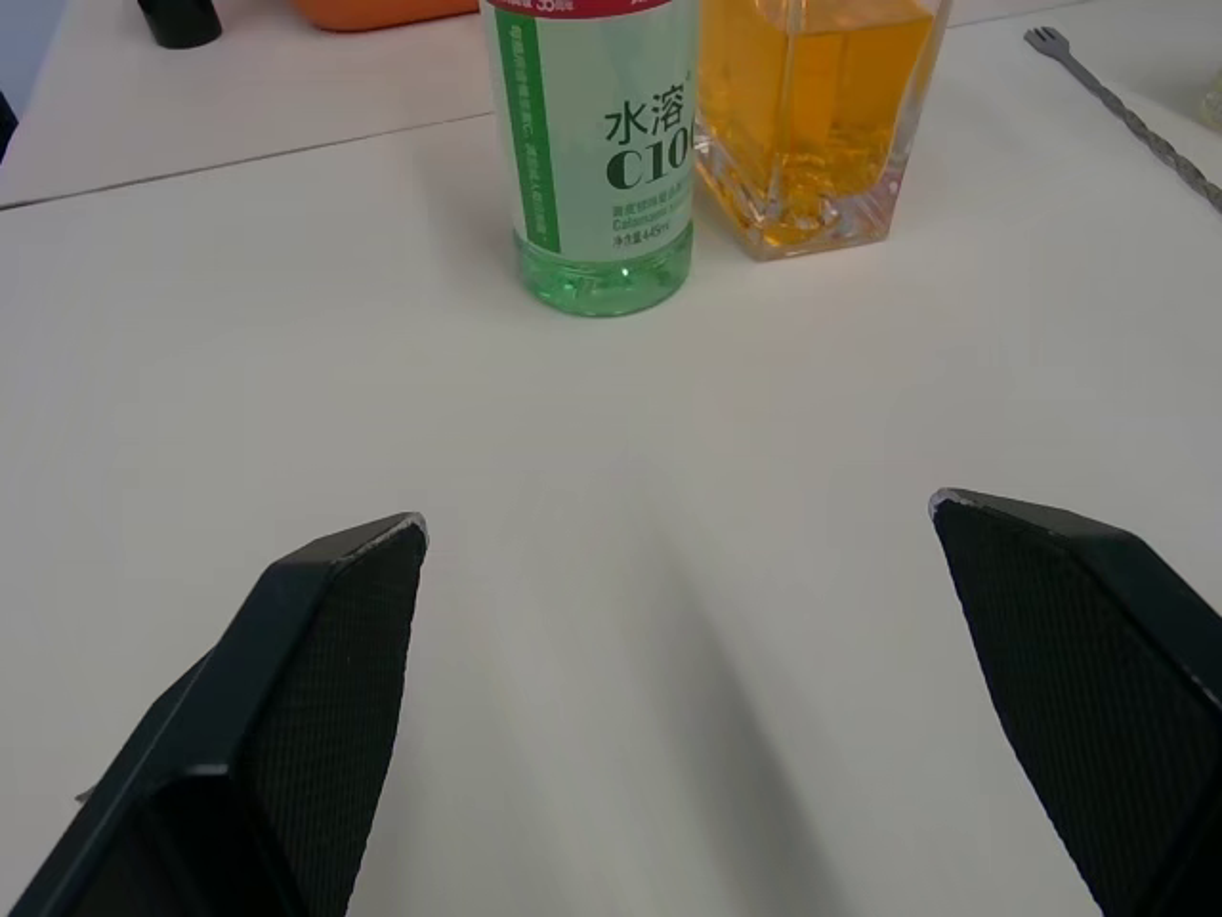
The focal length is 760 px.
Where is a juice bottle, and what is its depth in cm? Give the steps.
Location: (594, 153)
Opposite edges: (510, 158), (692, 158)
Size in pixels = 692 - 510 = 182 px
Real size ≈ 5.3 cm
Depth = focal length * real size / size in pixels = 760 * 5.3 / 182 = 22.1 cm
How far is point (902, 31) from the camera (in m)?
0.218
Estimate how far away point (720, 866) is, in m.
0.142
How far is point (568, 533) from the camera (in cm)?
19.6
